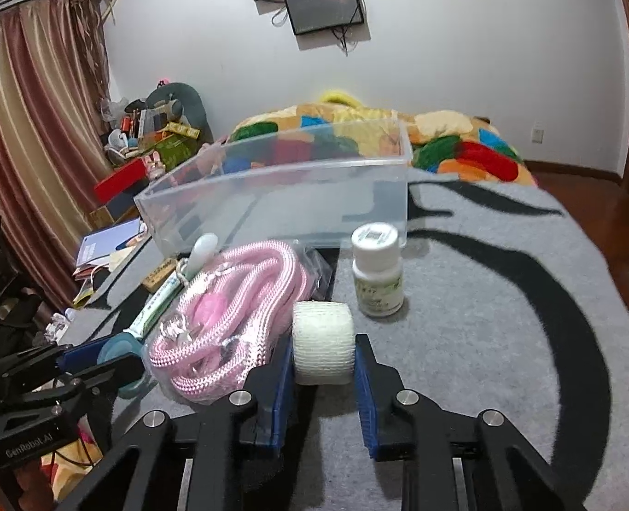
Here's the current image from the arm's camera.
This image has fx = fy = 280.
If you measured straight from the white gauze roll near (323, 343) to the spot at (121, 116) with a ruler, what would you get, in cm? Tell me briefly.
=> Just about 229.9 centimetres.
Which of these is closer to the viewer: the spot at (121, 116) or the grey blanket near (486, 291)? Tell me briefly.
=> The grey blanket near (486, 291) is closest.
How long would a straight line from the grey blanket near (486, 291) to the white pill bottle near (377, 270) be, in cm? Tell me briefly.
=> Close to 7.8 centimetres.
Distance from camera: which is greater, the spot at (388, 120) or the spot at (395, 258)? Tell me briefly.
=> the spot at (388, 120)
Tell me the distance between the camera and the white gauze roll near (323, 343). Use cm. Use a full sentence.
=> The camera is 11.1 centimetres from the white gauze roll near (323, 343).
please estimate depth for the white pill bottle near (377, 270)
Use cm. Tell me briefly.
=> The white pill bottle near (377, 270) sits about 14.6 centimetres away.
